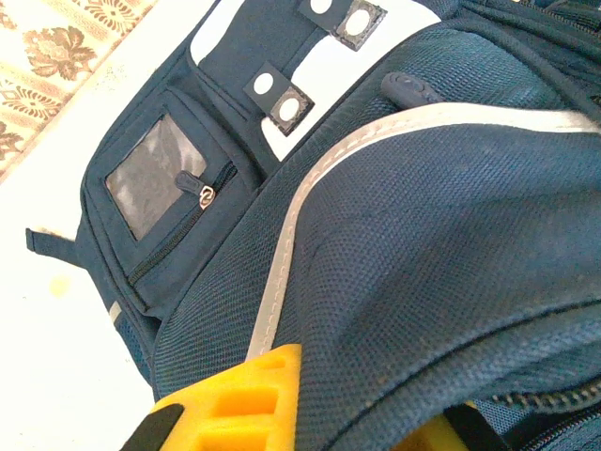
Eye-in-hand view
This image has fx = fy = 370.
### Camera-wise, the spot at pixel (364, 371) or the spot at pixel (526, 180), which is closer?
the spot at pixel (364, 371)

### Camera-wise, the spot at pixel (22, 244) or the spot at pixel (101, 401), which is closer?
the spot at pixel (101, 401)

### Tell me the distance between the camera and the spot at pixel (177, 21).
around 36.8 cm

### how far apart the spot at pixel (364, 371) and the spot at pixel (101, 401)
around 39.7 cm

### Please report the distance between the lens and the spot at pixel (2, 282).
around 42.1 cm

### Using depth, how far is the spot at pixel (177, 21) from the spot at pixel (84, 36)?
around 10.6 cm

